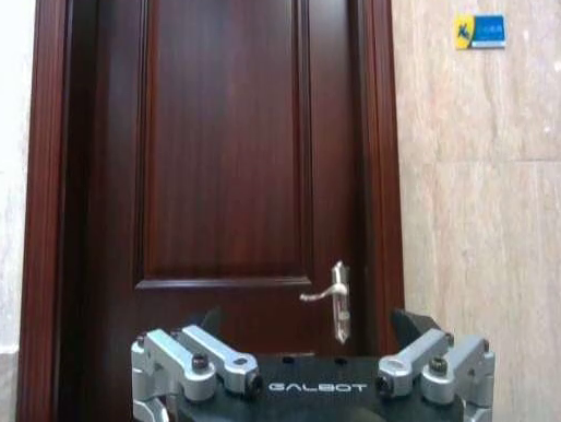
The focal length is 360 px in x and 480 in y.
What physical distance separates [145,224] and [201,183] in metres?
0.16

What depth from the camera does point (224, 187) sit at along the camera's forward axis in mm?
890

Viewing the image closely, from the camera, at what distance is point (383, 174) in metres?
0.77

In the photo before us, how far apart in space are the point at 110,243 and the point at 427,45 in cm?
83.6

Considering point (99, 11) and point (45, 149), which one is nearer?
point (45, 149)

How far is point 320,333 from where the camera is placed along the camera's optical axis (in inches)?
33.56

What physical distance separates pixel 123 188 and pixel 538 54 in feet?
3.37

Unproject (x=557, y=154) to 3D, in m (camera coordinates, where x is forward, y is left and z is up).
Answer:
(0.797, -0.634, 0.097)

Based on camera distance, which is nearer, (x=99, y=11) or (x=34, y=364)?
(x=34, y=364)

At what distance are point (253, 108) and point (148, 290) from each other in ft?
1.38

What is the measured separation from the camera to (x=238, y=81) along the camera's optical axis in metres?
0.91

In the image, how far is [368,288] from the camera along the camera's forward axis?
793 millimetres

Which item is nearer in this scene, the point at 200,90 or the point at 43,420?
the point at 43,420

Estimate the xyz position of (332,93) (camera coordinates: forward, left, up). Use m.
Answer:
(0.901, -0.132, 0.225)

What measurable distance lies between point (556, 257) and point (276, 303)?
63.4 cm

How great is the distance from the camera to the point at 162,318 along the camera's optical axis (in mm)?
864

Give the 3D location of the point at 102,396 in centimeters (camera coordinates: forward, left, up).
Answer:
(84.7, 41.7, -32.4)

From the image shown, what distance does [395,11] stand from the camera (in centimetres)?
82.1

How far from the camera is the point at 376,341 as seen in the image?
757mm

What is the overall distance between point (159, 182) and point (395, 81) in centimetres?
59.6

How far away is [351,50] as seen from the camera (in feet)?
2.92
